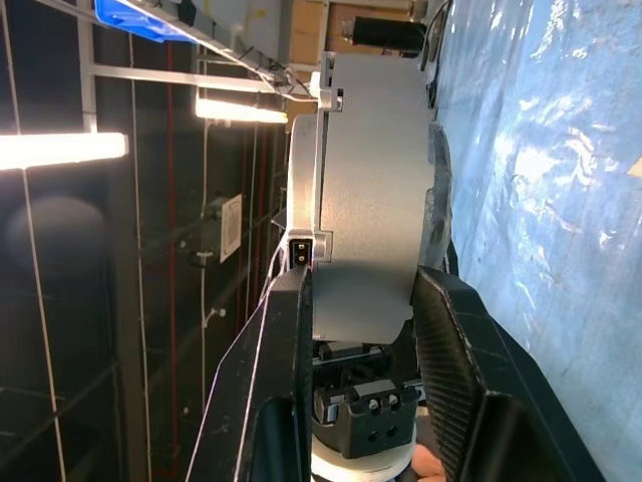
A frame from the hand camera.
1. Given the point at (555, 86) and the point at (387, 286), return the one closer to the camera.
The point at (387, 286)
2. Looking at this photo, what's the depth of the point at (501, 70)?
38.1 centimeters
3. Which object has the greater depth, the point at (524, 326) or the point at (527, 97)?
The point at (527, 97)
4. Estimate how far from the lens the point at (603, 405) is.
17.0 centimeters
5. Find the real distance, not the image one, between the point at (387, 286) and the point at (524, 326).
20.1 centimeters
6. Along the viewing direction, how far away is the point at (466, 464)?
6.6 centimeters
